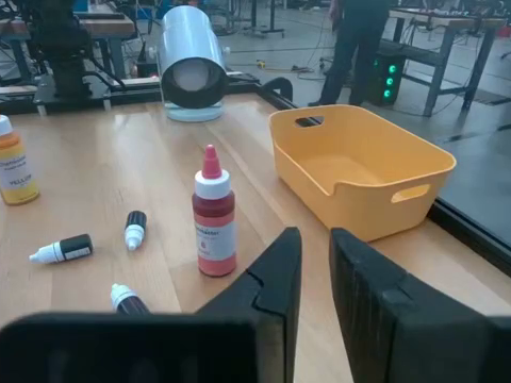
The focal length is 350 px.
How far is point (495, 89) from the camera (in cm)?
401.6
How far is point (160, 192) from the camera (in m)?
0.42
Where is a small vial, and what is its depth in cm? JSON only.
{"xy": [72, 248], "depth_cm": 31.1}
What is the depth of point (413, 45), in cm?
365.3
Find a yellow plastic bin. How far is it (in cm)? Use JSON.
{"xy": [361, 169], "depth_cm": 48.0}
